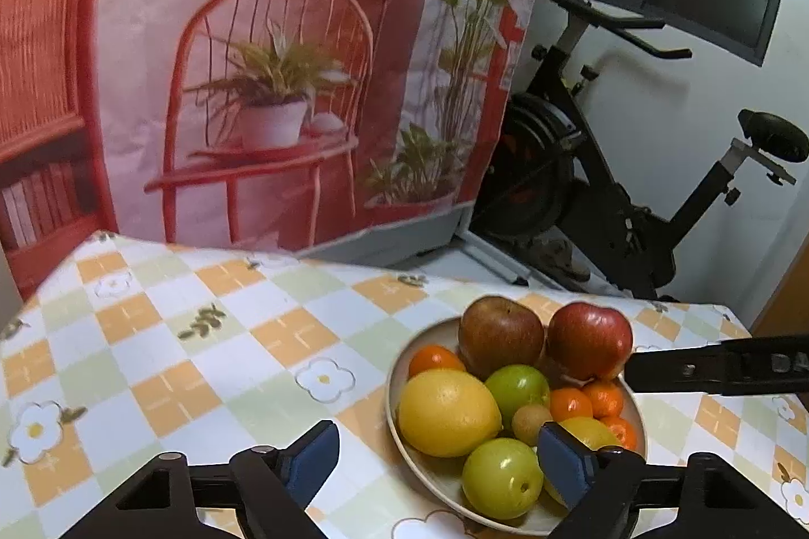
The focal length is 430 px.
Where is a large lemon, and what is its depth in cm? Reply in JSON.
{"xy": [448, 414], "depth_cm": 23.5}
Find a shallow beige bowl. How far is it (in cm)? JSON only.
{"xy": [397, 422], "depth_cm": 25.9}
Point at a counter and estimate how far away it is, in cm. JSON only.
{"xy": [162, 343], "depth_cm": 29.0}
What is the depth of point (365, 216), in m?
0.996
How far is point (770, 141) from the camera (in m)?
0.690
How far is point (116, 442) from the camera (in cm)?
21.7
